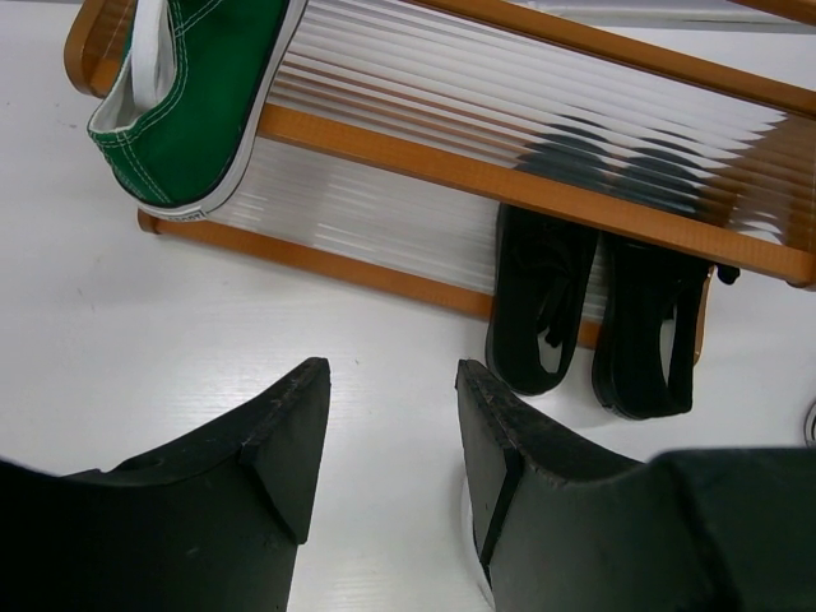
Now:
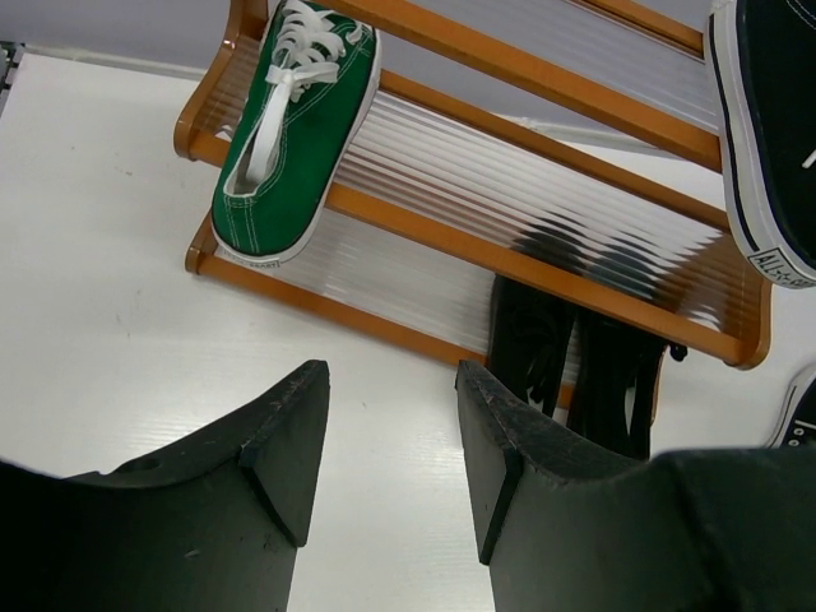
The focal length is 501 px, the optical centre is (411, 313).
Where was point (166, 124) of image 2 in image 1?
hidden
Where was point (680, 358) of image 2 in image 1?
[730, 281]
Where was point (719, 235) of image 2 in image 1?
[783, 118]
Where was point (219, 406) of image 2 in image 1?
[198, 377]
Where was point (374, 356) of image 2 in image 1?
[365, 307]
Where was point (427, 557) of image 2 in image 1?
[439, 525]
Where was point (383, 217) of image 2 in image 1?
[336, 142]
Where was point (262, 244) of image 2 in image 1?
[169, 191]
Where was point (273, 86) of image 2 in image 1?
out of view
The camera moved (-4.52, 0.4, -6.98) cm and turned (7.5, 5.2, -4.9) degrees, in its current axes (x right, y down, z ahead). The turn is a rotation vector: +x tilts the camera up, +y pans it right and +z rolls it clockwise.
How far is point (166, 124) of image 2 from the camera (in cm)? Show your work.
In image 1: hidden, so can't triangulate
Depth ≈ 54.4 cm
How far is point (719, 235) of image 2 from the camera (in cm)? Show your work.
In image 1: (783, 118)
Lens distortion: small
Without the rotation = (783, 118) rotated by (-7.5, -5.2, 4.9) degrees = (716, 226)
Shift in y = 226 - 235 = -9 px, too small to triangulate
Depth ≈ 46.7 cm
